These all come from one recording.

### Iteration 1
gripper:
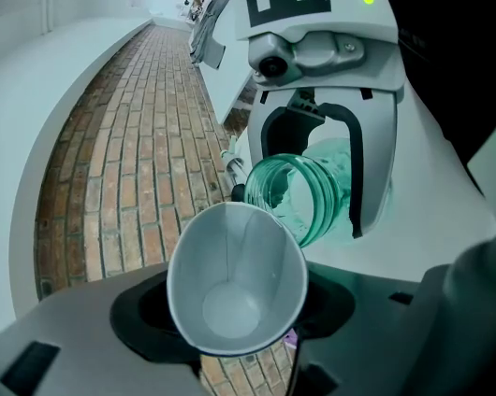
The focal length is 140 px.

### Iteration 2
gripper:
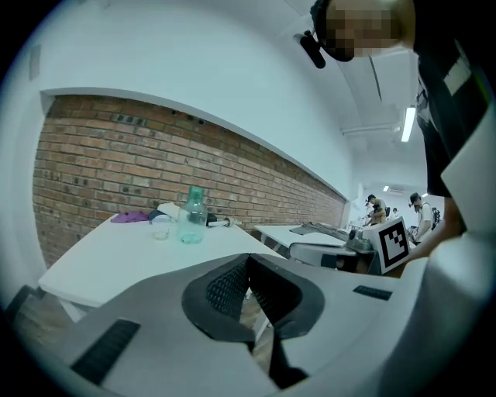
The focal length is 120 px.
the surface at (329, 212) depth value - 218.4 cm.
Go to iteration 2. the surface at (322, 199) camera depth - 182.4 cm.
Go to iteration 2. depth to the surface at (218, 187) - 79.5 cm.
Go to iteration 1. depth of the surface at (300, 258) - 8.1 cm.
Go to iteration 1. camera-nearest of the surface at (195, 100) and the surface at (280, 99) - The surface at (280, 99).
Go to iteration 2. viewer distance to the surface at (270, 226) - 102.8 cm.
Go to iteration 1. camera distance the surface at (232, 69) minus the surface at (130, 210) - 15.7 cm.
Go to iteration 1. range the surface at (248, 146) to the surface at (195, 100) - 54.0 cm.
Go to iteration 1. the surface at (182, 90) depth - 65.9 cm.
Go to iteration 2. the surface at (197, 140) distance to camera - 67.0 cm.
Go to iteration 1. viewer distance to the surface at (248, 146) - 44.7 cm.
